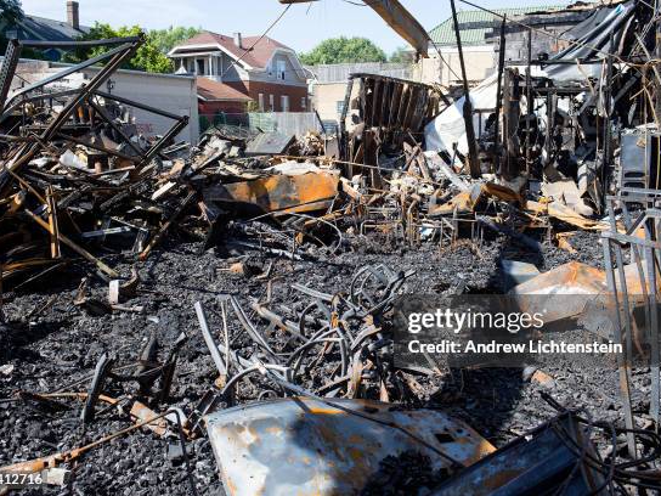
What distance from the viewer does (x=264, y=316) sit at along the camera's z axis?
6.77 metres

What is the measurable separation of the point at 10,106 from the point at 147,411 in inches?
196

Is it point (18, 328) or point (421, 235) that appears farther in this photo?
point (421, 235)

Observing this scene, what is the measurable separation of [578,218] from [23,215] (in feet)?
29.0

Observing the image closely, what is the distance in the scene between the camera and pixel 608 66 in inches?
509

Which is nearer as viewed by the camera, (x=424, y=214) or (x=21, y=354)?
(x=21, y=354)

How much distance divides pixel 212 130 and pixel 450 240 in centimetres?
1451

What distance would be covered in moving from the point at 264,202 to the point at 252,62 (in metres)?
41.9

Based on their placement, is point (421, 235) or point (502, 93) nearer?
point (421, 235)

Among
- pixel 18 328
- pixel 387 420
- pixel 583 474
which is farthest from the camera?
pixel 18 328

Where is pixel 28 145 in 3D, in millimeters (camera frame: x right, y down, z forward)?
(-3910, -1329, 8737)

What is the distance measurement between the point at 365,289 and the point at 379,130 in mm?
9794

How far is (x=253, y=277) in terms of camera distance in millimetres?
8792

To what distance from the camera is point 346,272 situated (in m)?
9.15

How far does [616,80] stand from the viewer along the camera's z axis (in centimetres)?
1441

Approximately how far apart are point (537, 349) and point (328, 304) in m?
2.03

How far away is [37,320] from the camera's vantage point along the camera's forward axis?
7081 millimetres

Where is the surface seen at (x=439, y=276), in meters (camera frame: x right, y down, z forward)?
(1.41, 0.37, 8.80)

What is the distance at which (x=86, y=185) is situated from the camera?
9287 millimetres

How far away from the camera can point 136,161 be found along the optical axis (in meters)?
9.27

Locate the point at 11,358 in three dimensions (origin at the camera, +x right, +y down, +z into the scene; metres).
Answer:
(-2.85, 0.98, 6.03)

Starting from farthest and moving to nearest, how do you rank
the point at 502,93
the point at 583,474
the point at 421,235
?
the point at 502,93 → the point at 421,235 → the point at 583,474

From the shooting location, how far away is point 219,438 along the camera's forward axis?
3448mm
